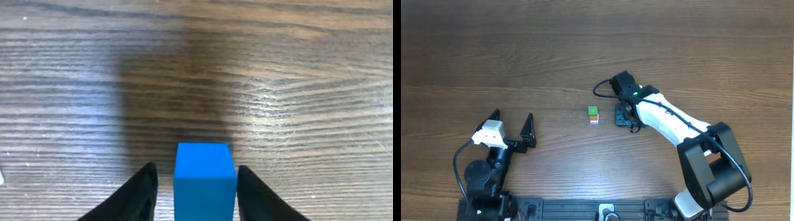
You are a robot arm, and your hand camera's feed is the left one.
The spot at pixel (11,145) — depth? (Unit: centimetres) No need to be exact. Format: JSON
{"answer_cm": 10}

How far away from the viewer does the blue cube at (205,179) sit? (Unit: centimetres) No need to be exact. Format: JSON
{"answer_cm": 8}

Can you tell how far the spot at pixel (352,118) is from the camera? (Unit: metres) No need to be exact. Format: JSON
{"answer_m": 0.10}

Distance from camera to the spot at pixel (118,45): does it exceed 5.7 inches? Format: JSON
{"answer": false}

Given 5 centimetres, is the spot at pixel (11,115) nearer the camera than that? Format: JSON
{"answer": false}

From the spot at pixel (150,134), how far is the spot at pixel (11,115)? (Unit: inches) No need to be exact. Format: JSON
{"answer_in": 3}

